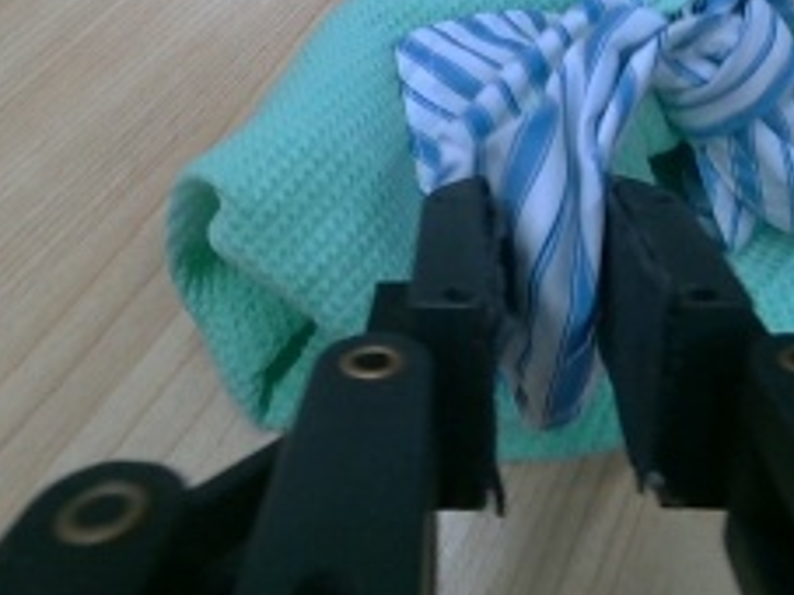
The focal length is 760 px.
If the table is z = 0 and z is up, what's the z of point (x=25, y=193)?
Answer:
0.000 meters
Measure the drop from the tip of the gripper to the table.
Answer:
0.044 meters
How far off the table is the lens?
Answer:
0.150 meters
